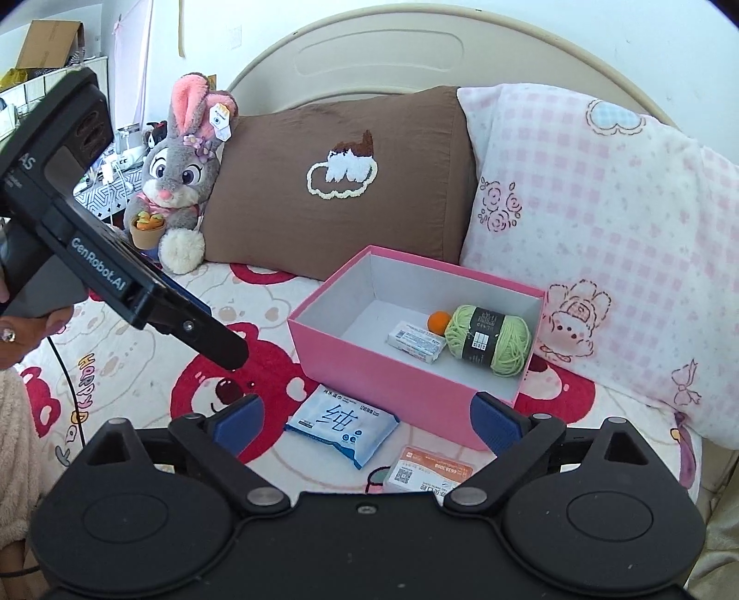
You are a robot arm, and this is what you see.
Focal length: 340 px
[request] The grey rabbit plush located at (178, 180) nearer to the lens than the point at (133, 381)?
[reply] No
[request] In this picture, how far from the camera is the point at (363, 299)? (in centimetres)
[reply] I'd estimate 55.9 centimetres.
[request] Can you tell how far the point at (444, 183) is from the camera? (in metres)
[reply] The camera is 0.456 metres from the point at (444, 183).
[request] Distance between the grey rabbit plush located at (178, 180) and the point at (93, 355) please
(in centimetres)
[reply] Straight line: 43.2 centimetres.
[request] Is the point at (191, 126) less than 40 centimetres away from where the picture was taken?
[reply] No
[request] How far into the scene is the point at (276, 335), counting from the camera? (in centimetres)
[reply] Looks like 55.4 centimetres.
